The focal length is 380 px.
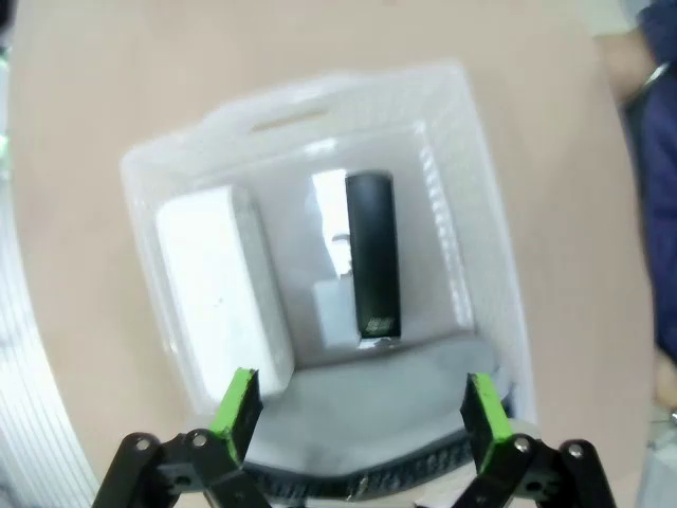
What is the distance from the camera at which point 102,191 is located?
0.949 ft

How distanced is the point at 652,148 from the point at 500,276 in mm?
226

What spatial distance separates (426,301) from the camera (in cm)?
28.2

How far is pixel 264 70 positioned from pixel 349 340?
22.2 centimetres

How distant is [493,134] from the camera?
0.272m

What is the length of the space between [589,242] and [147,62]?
1.358ft

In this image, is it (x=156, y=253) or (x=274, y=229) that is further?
(x=274, y=229)

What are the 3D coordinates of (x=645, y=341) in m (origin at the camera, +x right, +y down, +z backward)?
(0.295, 0.076, -0.278)

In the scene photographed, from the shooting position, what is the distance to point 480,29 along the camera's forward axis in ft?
0.865

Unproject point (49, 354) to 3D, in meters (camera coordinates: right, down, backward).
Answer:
(-0.299, 0.095, -0.305)

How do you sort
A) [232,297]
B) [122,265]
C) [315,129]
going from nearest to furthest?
[232,297]
[315,129]
[122,265]

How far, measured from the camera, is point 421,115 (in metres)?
0.266

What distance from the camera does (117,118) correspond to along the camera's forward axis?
28.3 centimetres

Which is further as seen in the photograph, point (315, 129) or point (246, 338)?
point (315, 129)

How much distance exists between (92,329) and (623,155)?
511 mm

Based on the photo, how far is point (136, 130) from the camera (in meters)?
0.283

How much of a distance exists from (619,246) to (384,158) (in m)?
0.222

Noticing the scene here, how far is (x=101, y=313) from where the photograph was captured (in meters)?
0.298

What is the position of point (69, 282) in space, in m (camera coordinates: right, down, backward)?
(-0.255, 0.019, -0.298)

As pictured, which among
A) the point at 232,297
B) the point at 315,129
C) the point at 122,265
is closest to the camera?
the point at 232,297

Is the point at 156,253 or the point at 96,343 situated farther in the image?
the point at 96,343

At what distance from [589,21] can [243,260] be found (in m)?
0.377

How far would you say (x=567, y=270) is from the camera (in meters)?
0.277
